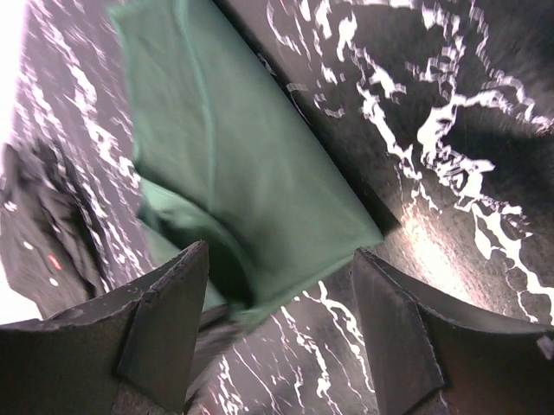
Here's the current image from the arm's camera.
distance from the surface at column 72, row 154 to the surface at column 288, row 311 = 436 millimeters.
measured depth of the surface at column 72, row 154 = 519 millimeters.
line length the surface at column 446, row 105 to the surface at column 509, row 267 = 92 millimeters.
